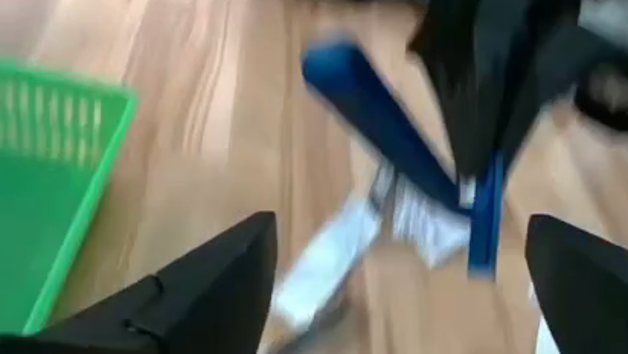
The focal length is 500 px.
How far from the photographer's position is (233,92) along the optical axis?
0.374 meters

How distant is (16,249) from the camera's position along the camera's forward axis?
256 millimetres

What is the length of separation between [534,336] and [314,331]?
0.483ft

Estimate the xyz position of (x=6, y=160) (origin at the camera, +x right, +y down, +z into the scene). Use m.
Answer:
(-0.166, -0.009, 0.283)

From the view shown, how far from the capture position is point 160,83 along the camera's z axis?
358mm

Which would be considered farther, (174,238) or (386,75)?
(386,75)

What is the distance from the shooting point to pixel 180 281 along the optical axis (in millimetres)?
76

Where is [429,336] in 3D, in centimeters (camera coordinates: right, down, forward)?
(6.8, 9.4, 28.9)

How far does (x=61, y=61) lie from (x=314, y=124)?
0.177 meters

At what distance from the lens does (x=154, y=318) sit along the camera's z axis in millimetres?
65

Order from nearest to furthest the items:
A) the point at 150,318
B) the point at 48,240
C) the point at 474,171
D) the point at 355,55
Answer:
the point at 150,318
the point at 355,55
the point at 474,171
the point at 48,240

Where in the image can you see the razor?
[389,131]

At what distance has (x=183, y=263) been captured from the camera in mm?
82

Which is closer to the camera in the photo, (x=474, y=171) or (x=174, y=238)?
(x=474, y=171)

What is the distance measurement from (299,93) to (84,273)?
20.4cm

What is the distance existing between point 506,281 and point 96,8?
1.197ft

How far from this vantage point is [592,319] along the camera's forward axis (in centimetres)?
7.9

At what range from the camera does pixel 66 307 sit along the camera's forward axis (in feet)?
0.812
